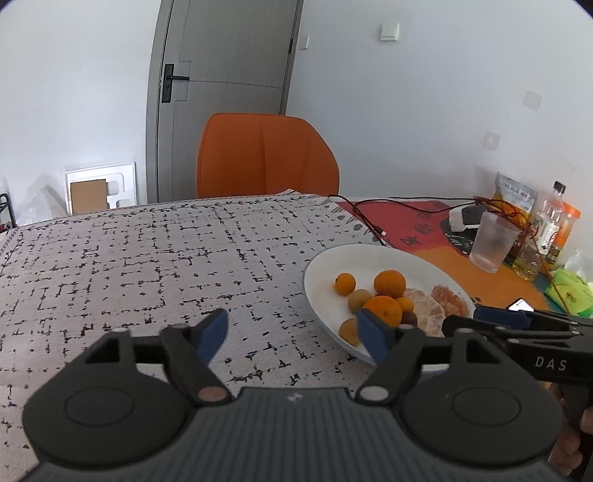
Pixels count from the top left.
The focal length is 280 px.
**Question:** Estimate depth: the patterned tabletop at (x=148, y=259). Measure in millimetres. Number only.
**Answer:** 314

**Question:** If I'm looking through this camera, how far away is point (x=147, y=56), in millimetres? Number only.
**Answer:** 1093

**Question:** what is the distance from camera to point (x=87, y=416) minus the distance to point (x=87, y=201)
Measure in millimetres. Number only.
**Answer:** -1230

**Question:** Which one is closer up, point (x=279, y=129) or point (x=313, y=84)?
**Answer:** point (x=279, y=129)

